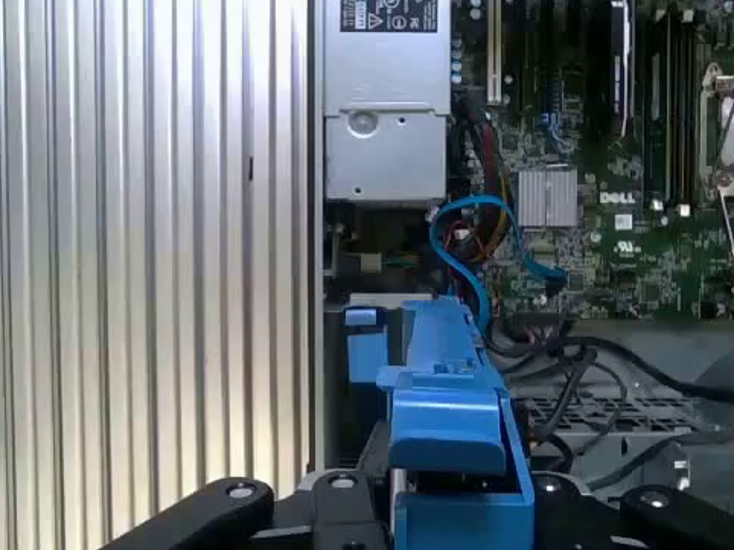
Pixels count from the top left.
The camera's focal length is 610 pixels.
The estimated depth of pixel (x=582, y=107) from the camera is 44.5cm.
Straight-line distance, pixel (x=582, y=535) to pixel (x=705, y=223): 42.8cm.
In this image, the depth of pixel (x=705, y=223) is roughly 45.0cm.
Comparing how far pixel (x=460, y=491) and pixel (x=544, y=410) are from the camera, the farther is pixel (x=544, y=410).
